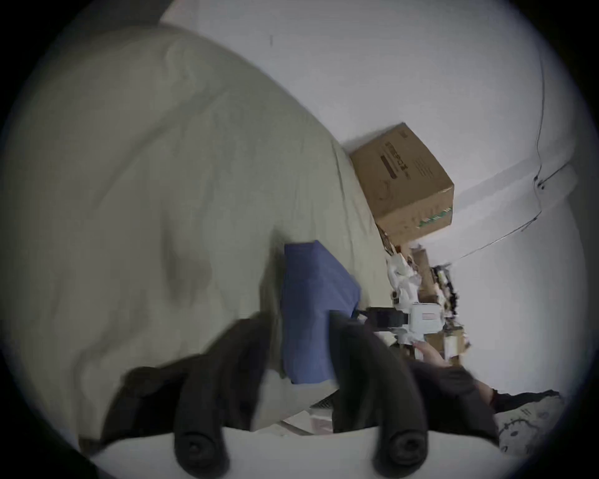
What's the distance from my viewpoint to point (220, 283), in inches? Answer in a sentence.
The estimated depth of point (220, 283) from the camera is 6.2 inches.
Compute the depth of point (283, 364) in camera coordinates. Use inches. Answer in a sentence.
The distance between the lens and point (283, 364) is 6.6 inches.
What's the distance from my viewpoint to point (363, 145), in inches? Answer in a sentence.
Point (363, 145) is at a depth of 43.9 inches.
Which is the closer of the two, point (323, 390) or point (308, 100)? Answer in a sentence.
Of point (308, 100) and point (323, 390), the one nearer the lens is point (323, 390).
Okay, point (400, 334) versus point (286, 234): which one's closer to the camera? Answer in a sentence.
Comparing point (400, 334) with point (286, 234), the nearer to the camera is point (286, 234).
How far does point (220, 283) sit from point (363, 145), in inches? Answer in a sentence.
The distance separating point (363, 145) and point (220, 283) is roughly 51.9 inches.
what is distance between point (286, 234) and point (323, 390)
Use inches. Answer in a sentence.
Going straight from point (286, 234) to point (323, 390) covers 9.5 inches.
